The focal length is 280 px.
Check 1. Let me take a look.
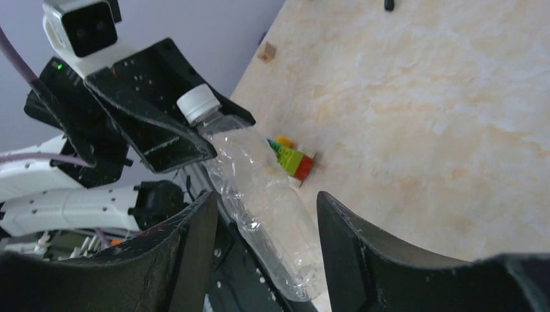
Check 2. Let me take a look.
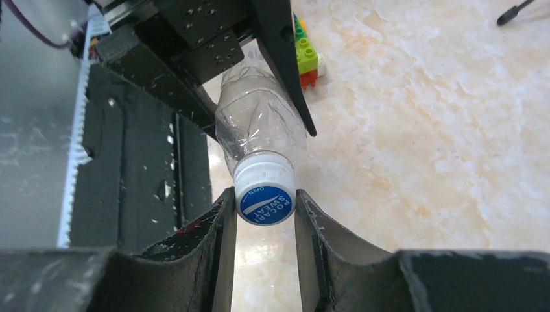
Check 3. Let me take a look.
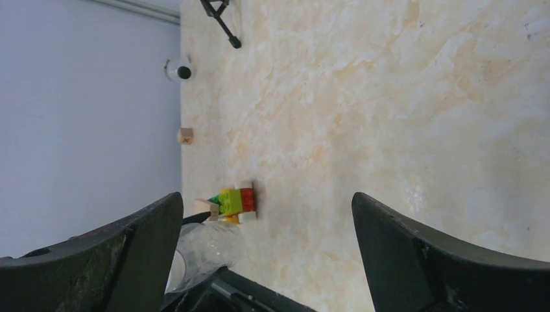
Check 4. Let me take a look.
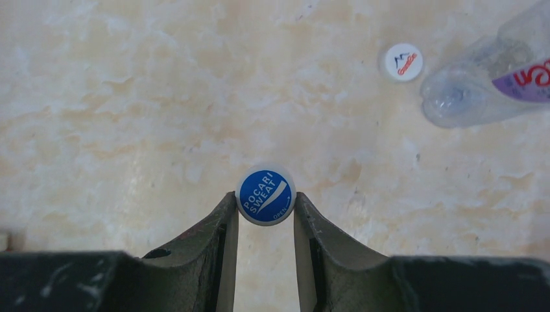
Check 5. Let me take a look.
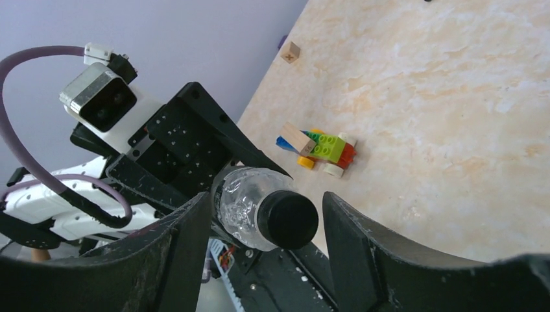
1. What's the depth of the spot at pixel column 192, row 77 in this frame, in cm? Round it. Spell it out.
Seventy-one centimetres
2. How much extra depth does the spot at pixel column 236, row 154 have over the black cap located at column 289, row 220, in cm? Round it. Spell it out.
Eleven centimetres
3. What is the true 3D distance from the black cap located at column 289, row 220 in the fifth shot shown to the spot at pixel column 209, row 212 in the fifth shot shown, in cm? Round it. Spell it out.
Four centimetres
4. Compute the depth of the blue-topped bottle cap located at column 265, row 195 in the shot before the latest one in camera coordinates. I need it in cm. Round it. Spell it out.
Fourteen centimetres
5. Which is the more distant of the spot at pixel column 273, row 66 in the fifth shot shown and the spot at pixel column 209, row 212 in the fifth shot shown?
The spot at pixel column 273, row 66 in the fifth shot shown
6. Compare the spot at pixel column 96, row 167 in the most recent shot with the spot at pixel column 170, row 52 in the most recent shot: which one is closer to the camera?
The spot at pixel column 96, row 167 in the most recent shot
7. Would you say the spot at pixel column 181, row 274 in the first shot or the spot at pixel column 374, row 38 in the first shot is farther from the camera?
The spot at pixel column 374, row 38 in the first shot
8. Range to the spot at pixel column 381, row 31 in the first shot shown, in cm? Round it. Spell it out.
Forty-two centimetres
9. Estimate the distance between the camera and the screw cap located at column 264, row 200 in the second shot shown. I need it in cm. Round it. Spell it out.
Thirteen centimetres
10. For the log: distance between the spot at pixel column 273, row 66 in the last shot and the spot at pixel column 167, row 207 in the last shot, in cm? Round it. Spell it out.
Fifty-six centimetres
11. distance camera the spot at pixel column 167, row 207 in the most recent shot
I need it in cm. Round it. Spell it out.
Twenty-two centimetres
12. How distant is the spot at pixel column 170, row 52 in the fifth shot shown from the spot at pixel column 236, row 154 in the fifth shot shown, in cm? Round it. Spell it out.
Fifty-three centimetres
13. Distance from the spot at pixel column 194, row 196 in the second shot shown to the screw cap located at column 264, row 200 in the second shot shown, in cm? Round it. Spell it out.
Twenty centimetres
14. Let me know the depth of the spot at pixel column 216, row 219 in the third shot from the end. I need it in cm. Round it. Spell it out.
Forty-two centimetres
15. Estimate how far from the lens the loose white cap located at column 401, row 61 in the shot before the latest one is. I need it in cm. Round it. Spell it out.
Twenty-three centimetres
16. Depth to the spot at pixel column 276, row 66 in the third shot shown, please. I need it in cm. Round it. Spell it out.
Forty centimetres
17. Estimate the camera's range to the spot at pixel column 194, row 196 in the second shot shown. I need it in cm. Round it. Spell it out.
Thirty-one centimetres
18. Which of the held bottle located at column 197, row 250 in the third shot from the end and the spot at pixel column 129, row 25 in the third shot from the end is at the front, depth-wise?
The held bottle located at column 197, row 250 in the third shot from the end
